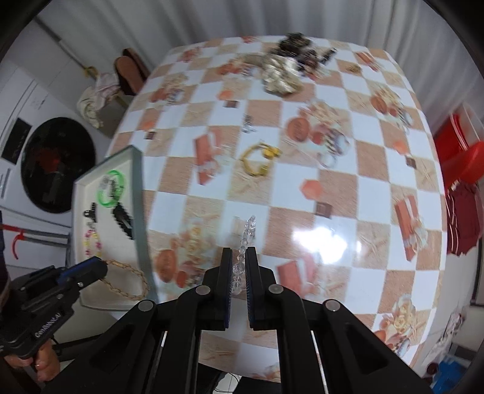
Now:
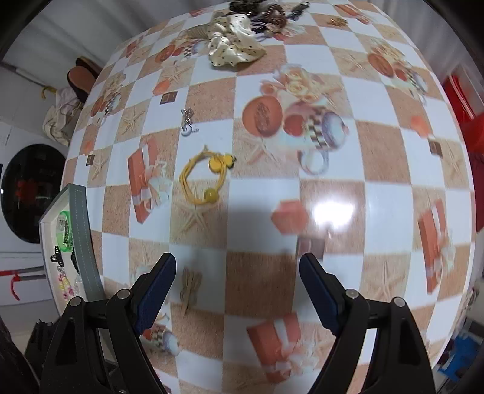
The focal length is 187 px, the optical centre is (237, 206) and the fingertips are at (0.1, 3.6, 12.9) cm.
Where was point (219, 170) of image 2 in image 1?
[270, 156]
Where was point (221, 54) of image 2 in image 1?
[276, 84]
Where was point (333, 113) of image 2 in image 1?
[341, 133]
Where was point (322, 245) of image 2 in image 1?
[330, 209]
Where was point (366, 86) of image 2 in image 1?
[365, 119]
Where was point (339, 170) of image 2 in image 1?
[342, 167]
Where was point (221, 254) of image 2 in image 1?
[266, 208]
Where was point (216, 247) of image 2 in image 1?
[262, 203]
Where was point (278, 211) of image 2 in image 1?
[305, 185]
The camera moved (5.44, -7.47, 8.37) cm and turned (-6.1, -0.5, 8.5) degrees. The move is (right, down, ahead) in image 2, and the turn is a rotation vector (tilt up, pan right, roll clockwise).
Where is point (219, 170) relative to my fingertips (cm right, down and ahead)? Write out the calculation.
Match in image 1: (270, 156)
Lens distortion: small
With the camera's turn undone = (270, 156) rotated by (6.1, 0.5, -8.5) degrees = (263, 129)
Disparity in x = 263 − 219 = 44 px
Pixels from centre = 263 − 237 = 26 px
Depth = (focal length × move right − pixels from centre × move ahead) / disparity = (187 × 5.44 − 26 × 8.37) / 44 = (1017.28 − 217.62) / 44 = 799.66 / 44 = 18.2 cm
Right of the camera = (x − centre x) × depth / focal length = (219 − 237) × 18.2 / 187 = -1.8 cm
Down from the camera = (y − centre y) × depth / focal length = (170 − 206) × 18.2 / 187 = -3.5 cm
Offset = (right, down, depth) − fingertips = (-1.8, -3.5, 18.2) − (0.1, 3.6, 12.9) = (-1.9, -7.1, 5.3) cm
Between the fingers? no
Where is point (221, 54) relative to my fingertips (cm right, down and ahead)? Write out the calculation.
Match in image 1: (276, 84)
Lens distortion: too large to triangulate
Estimated depth ≈ 17.0 cm
Right of the camera ≈ -1.9 cm
Down from the camera ≈ -18.6 cm
Offset = (right, down, depth) − fingertips = (-1.9, -18.6, 17.0) − (0.1, 3.6, 12.9) = (-2.0, -22.2, 4.1) cm
Between the fingers? no
